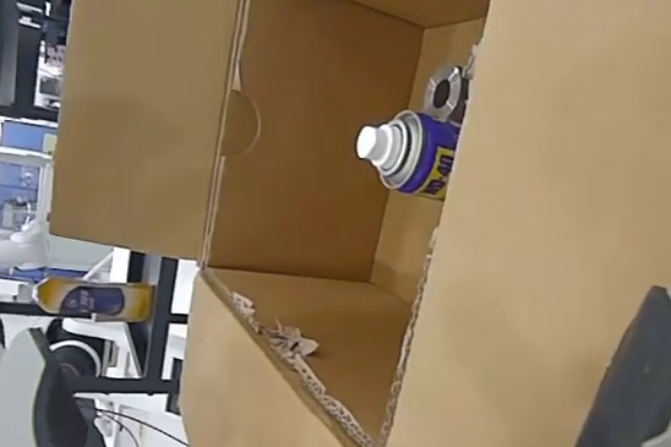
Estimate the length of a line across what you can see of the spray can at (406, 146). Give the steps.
True span ~ 4.3 cm
Edge pixels: (393, 188), (417, 112)
Apparent span = sqrt((417 - 393)**2 + (188 - 112)**2) = 80 px
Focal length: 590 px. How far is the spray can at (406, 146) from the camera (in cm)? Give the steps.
Distance = focal length * true span / apparent span = 590 * 4.3 / 80 = 31.7 cm
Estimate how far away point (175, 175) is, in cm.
45.8
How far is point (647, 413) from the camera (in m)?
0.082
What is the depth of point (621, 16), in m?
0.139
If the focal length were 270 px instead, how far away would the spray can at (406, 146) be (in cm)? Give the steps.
Distance = focal length * true span / apparent span = 270 * 4.3 / 80 = 14.5 cm
